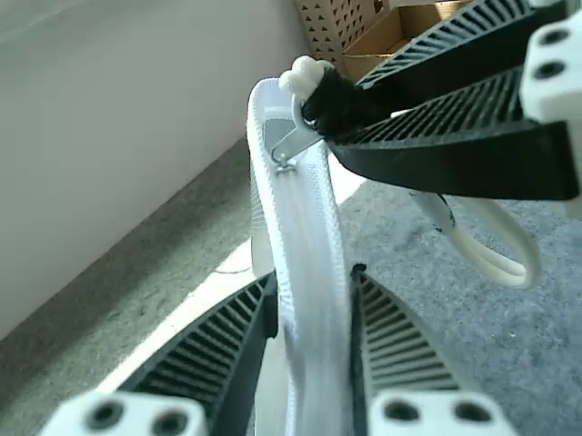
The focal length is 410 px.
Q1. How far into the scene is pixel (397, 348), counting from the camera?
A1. 0.094 meters

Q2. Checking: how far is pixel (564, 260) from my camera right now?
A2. 0.291 meters

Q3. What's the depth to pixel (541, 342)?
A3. 0.256 meters

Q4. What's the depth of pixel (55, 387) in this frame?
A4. 0.372 meters

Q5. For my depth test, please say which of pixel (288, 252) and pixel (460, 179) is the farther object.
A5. pixel (288, 252)

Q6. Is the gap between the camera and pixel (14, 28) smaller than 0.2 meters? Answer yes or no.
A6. no

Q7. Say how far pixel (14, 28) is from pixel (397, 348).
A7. 0.453 meters

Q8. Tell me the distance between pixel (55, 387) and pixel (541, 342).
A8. 0.394 meters

